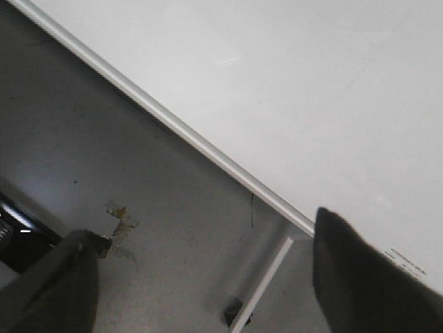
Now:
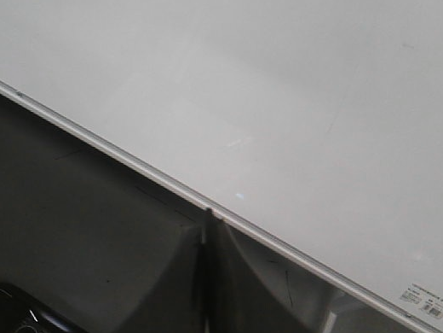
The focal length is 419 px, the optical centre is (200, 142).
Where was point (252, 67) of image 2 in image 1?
out of view
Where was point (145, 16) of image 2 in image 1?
out of view
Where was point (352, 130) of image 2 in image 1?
[373, 88]
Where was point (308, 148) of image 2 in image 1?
[319, 100]
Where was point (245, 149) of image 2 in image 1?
[247, 89]
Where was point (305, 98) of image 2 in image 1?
[329, 43]
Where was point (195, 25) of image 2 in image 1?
out of view
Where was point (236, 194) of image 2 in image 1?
[227, 134]
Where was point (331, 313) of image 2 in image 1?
[289, 239]
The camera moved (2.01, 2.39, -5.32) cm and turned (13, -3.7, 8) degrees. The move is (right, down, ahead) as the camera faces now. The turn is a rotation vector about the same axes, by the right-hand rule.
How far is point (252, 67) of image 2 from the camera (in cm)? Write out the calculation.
Match in image 1: out of view, so can't triangulate
Estimated depth ≈ 40.3 cm
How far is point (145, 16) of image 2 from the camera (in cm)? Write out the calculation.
Match in image 1: out of view, so can't triangulate
Estimated depth ≈ 42.2 cm
